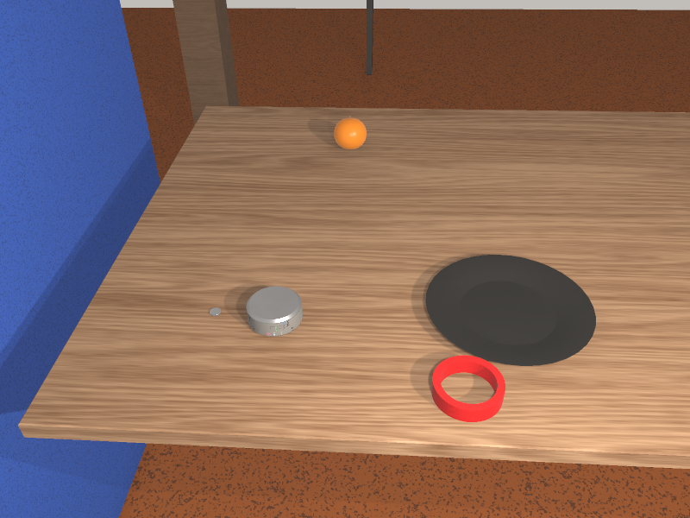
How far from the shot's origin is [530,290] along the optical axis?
39.86 inches

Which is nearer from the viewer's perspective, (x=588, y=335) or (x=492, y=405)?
(x=492, y=405)

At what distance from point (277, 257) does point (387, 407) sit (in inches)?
14.88

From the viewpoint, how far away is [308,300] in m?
1.006

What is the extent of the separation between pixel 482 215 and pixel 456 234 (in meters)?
0.086

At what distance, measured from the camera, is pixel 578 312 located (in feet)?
3.134

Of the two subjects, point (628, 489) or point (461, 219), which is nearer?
point (461, 219)

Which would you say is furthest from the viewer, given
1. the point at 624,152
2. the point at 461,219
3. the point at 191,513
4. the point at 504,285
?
the point at 191,513

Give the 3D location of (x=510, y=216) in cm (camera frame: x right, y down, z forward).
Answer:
(31.8, -8.2, 119.4)

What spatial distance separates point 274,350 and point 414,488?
2.917 ft

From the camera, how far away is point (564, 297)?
0.987m

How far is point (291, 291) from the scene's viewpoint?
38.26 inches

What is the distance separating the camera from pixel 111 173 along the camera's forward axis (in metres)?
1.472

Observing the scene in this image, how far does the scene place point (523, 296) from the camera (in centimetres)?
100.1

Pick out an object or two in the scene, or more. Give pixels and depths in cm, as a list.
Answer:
- can [274, 311]: 93.6 cm

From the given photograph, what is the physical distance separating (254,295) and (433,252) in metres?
0.336

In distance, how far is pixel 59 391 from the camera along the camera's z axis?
86.2 cm

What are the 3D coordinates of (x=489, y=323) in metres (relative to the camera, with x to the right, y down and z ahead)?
(0.222, 0.099, 0.953)
